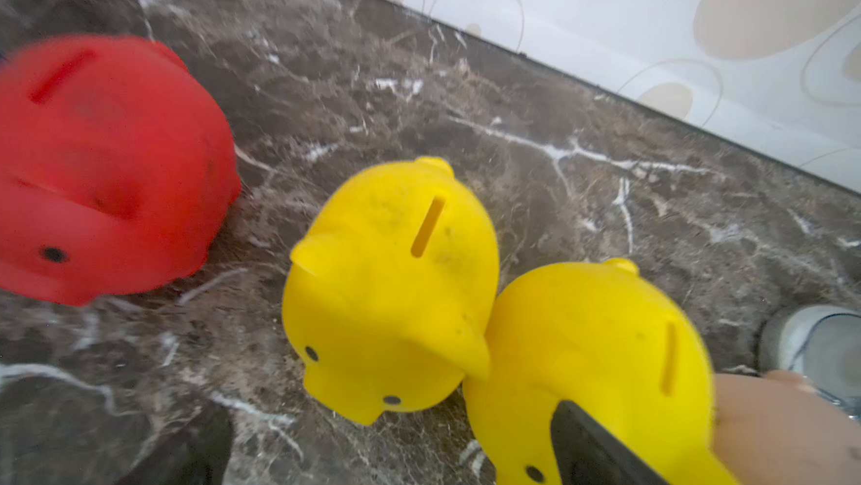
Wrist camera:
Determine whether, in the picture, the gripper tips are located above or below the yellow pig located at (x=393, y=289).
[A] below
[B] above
[A]
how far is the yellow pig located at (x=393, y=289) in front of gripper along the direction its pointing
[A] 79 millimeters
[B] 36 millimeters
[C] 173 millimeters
[B]
